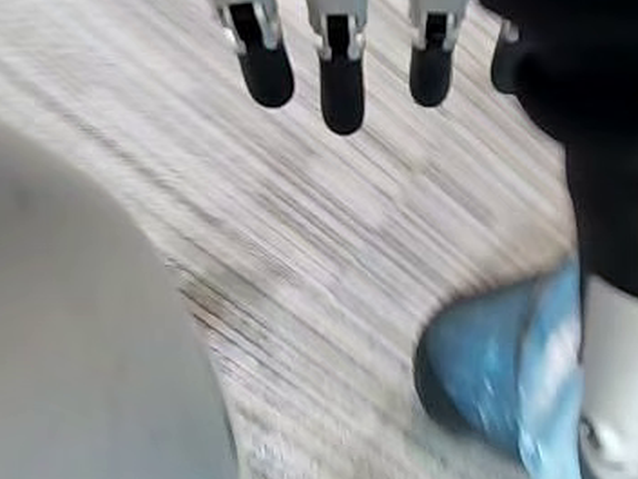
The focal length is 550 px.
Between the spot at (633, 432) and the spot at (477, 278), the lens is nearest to the spot at (633, 432).
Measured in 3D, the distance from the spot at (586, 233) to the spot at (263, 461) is 53.2 cm.
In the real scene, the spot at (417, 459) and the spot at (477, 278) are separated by 21.4 cm, point to point.
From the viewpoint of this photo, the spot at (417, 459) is 58.8 cm away.
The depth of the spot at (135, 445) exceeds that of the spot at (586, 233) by 10.9 cm.
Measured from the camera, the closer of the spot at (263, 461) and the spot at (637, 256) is the spot at (637, 256).
